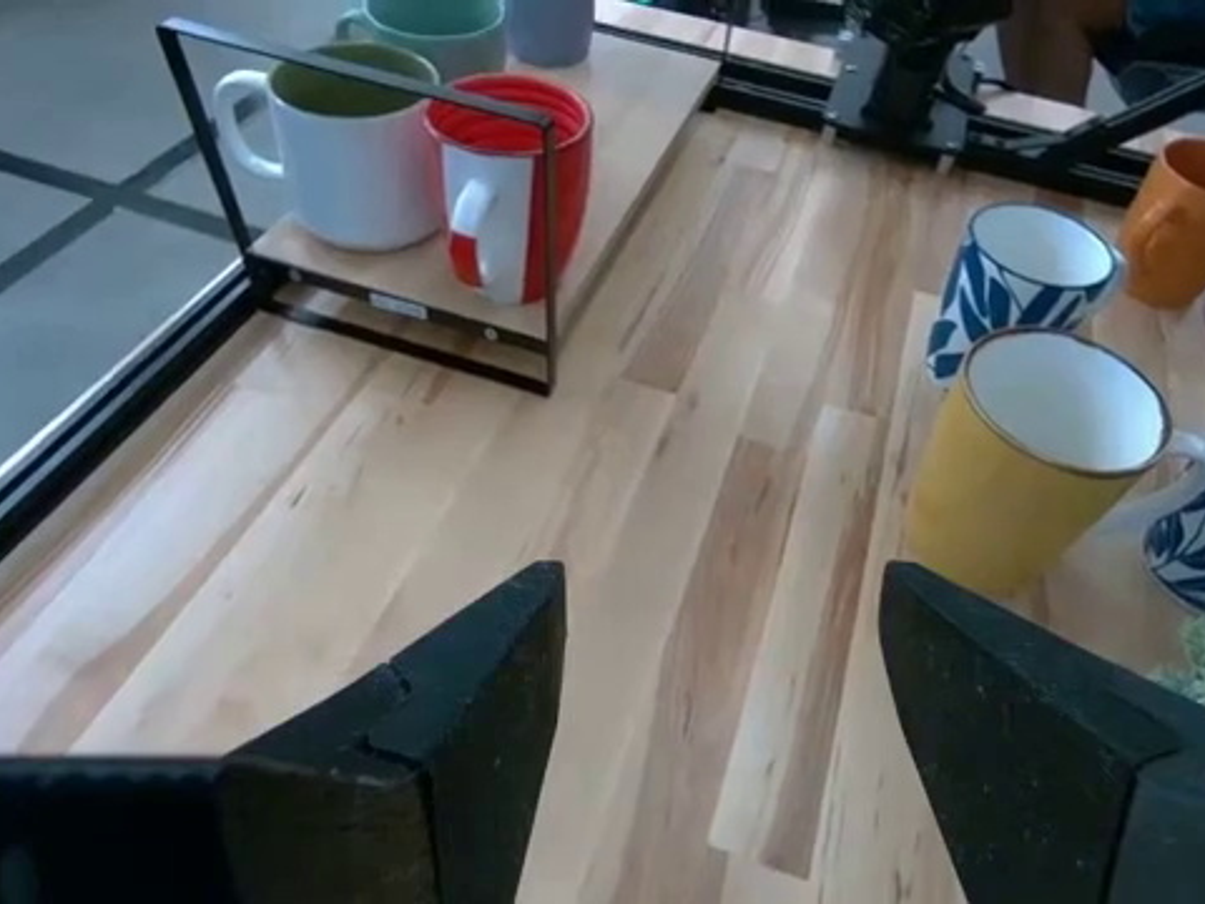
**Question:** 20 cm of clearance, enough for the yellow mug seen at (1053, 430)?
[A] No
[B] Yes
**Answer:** B

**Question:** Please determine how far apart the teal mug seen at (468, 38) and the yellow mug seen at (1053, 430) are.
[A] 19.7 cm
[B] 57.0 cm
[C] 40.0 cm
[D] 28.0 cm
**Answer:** C

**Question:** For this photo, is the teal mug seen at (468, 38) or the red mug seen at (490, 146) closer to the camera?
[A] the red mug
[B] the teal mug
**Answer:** A

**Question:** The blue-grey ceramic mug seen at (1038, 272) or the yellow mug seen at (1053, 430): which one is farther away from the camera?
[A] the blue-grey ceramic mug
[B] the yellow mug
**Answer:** A

